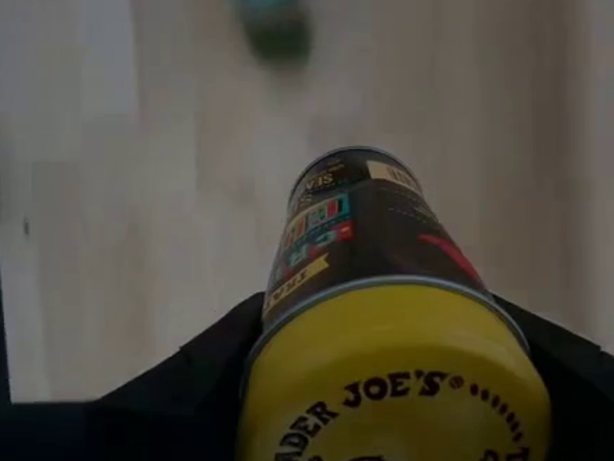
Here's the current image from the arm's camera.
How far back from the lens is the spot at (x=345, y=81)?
Estimated at 0.344 m.

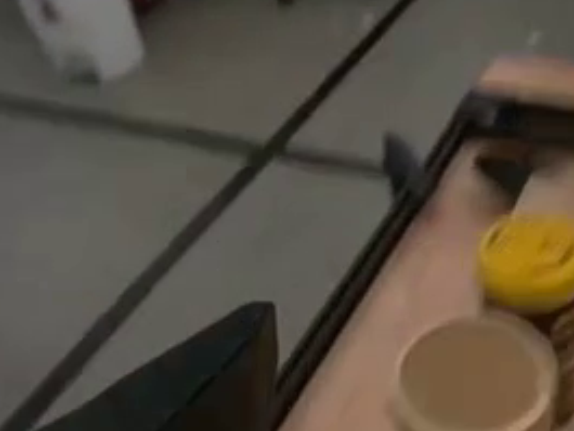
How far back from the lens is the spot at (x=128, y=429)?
Estimated at 0.070 m.

